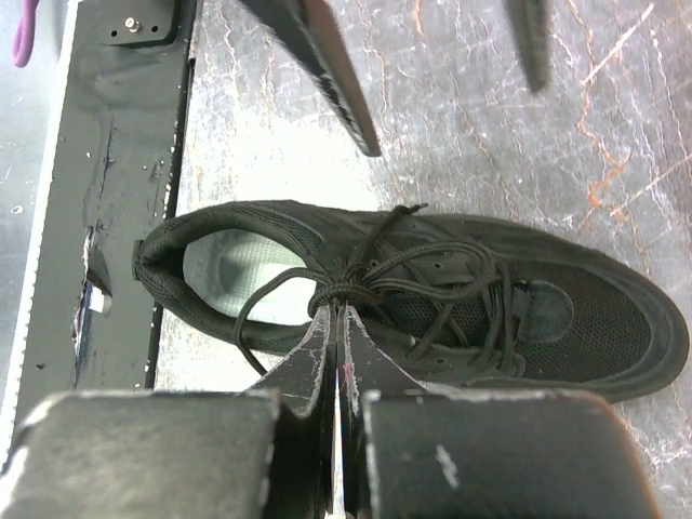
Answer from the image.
Q: What's the straight distance from pixel <309, 233> over to pixel <56, 103> (cm)?
A: 31.8
Q: depth of pixel <548, 186>
Measure in cm.
A: 27.1
Q: At what distance from the camera does pixel <21, 93> appear (cm)?
A: 38.1
Q: Need the farther of pixel <309, 233> and pixel <56, 103> from the camera.
A: pixel <56, 103>
Q: Give me the direct distance from pixel <21, 93> to pixel <599, 348>. Measure in cm.
A: 49.2
